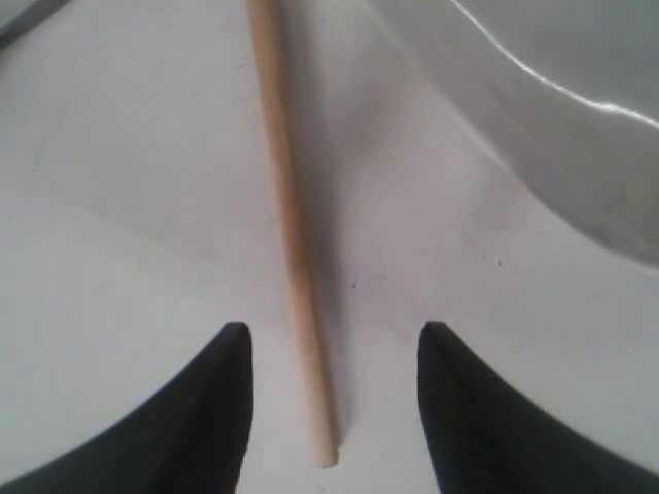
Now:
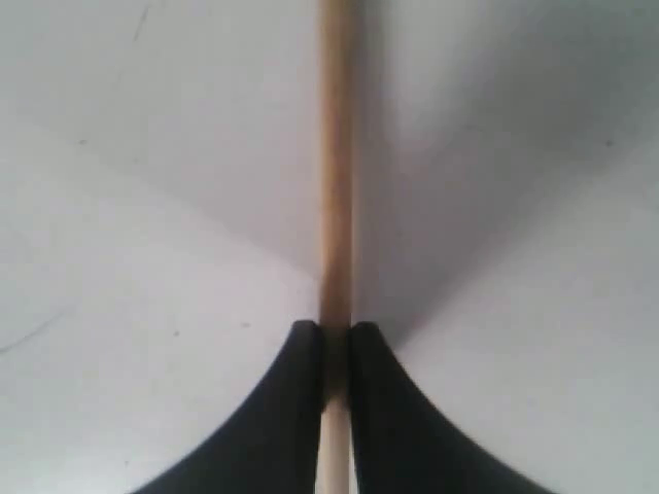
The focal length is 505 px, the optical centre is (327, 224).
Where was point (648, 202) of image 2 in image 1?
[387, 327]
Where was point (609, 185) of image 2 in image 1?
[357, 318]
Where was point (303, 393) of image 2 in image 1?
on the gripper
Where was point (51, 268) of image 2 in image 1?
out of view
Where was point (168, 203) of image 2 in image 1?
[14, 376]
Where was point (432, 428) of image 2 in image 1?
on the gripper
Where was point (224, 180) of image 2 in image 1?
[61, 351]
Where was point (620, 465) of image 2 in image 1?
out of view
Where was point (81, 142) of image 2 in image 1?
out of view
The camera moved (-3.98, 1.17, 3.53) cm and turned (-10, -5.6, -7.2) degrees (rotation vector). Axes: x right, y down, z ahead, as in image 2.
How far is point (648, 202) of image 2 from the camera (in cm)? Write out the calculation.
Match in image 1: (387, 327)
Lens distortion: small
With the camera's turn undone = (387, 327) rotated by (10, 5.6, 7.2) degrees = (428, 248)
Parallax in x = 428 - 648 = -220 px
Pixels from centre = 428 - 327 = 101 px
Depth = (focal length * move right - pixels from centre * move ahead) / parallax = (505 * (-3.98) - 101 * 3.53) / (-220) = (-2009.9 - 356.53) / (-220) = -2366.43 / (-220) = 10.8 cm
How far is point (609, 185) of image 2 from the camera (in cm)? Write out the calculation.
Match in image 1: (357, 318)
Lens distortion: small
With the camera's turn undone = (357, 318) rotated by (10, 5.6, 7.2) degrees = (400, 235)
Parallax in x = 400 - 609 = -209 px
Pixels from centre = 400 - 327 = 73 px
Depth = (focal length * move right - pixels from centre * move ahead) / parallax = (505 * (-3.98) - 73 * 3.53) / (-209) = (-2009.9 - 257.69) / (-209) = -2267.59 / (-209) = 10.8 cm
